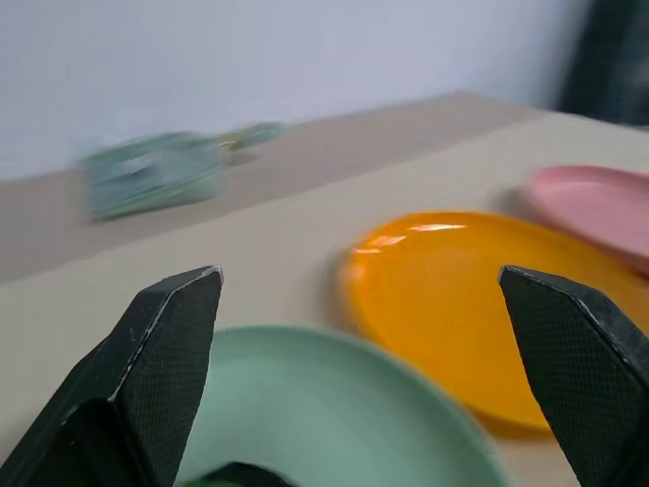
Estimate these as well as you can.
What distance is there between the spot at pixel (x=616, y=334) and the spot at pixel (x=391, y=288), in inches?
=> 8.2 in or so.
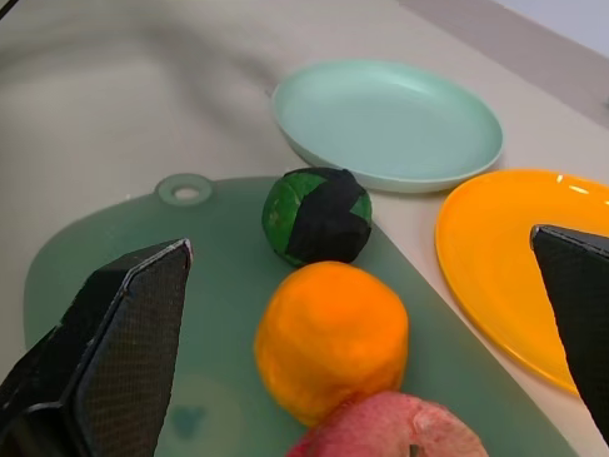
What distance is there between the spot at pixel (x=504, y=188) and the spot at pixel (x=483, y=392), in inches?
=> 7.0 in or so.
